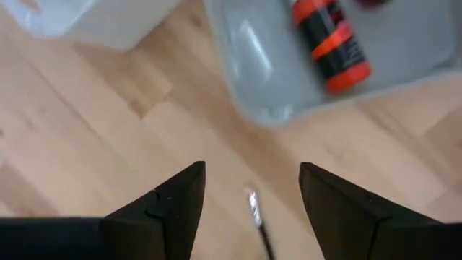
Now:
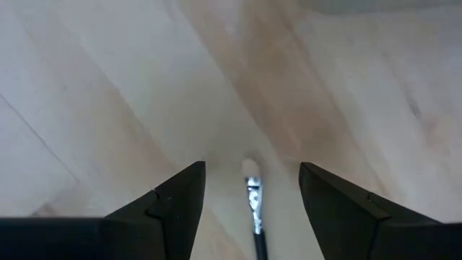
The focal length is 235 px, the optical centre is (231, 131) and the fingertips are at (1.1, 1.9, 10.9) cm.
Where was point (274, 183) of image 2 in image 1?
[264, 198]
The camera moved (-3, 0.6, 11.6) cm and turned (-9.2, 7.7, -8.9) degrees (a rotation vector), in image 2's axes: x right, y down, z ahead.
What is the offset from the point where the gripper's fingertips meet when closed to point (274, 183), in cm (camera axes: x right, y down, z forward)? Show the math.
Match in image 1: (264, 198)
Lens distortion: small
Without the rotation = (264, 198) rotated by (9.2, -7.7, 8.9) degrees = (224, 160)
Shift in x = 224 − 274 = -50 px
Pixels from centre = 224 − 231 = -7 px
Depth = (focal length × move right − pixels from centre × move ahead) ÷ shift = (235 × (-3) − (-7) × 11.6) ÷ (-50) = (-705 − (-81.2)) ÷ (-50) = -623.8 ÷ (-50) = 12.5 cm
Right of the camera = (x − centre x) × depth ÷ focal length = (274 − 231) × 12.5 ÷ 235 = 2.3 cm
Down from the camera = (y − centre y) × depth ÷ focal length = (183 − 131) × 12.5 ÷ 235 = 2.8 cm
Offset = (right, down, depth) − fingertips = (2.3, 2.8, 12.5) − (1.1, 1.9, 10.9) = (1.2, 0.9, 1.6) cm
Would the fingertips close on that exact spot? maybe
